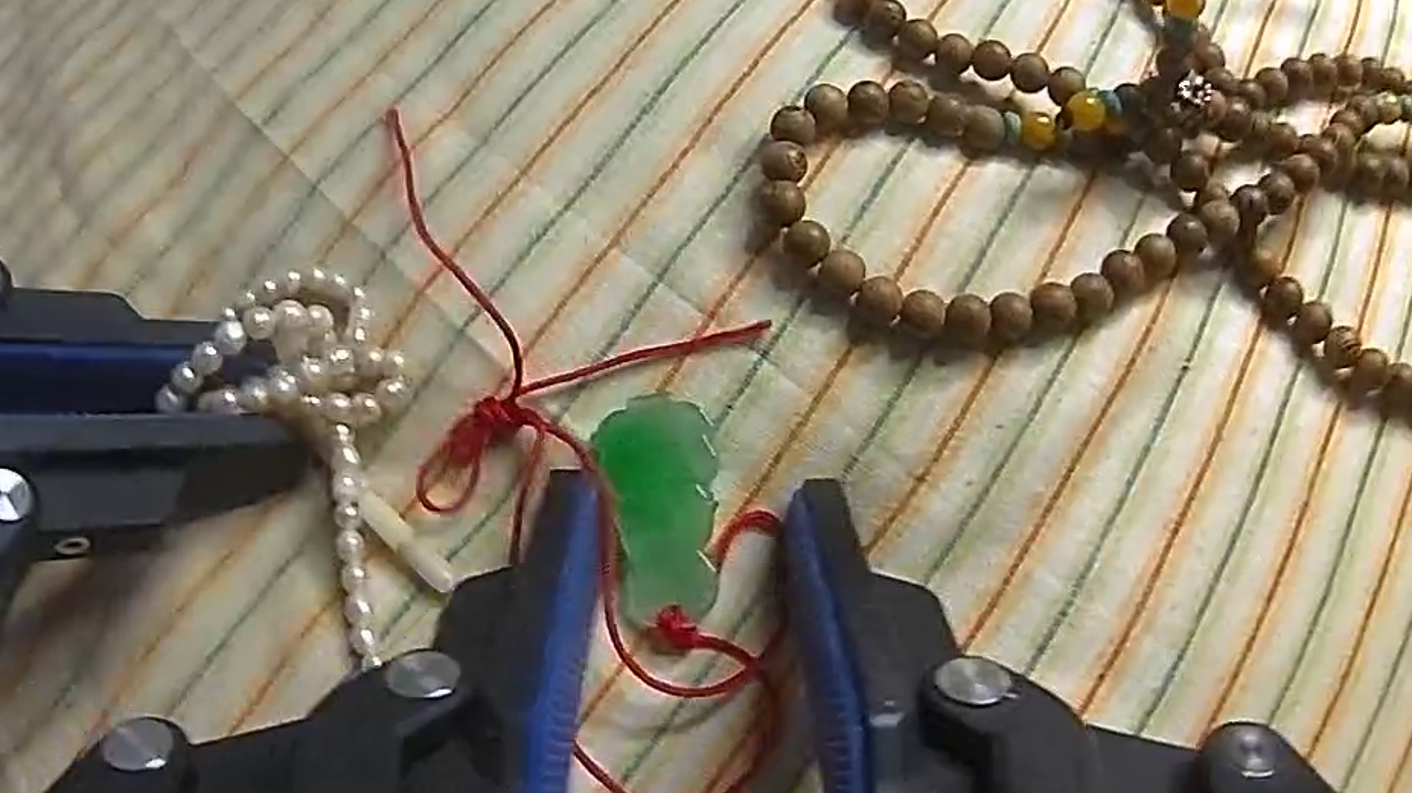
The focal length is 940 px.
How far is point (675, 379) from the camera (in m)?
0.129
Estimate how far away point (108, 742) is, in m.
0.063
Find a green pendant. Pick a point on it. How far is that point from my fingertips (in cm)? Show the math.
Where the fingertips would meet: at (686, 515), depth ≈ 12.9 cm
Green pendant: at (651, 446), depth ≈ 12.4 cm
Forward = object depth - fingertip depth = 12.4 - 12.9 = -0.5 cm
Right of the fingertips ≈ -0.5 cm
Down from the fingertips ≈ -1.1 cm
Total distance = √(forward² + right² + down²) = √((-0.5)² + (-0.5)² + (-1.1)²) = 1.3 cm
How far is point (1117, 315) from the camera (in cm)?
12.9
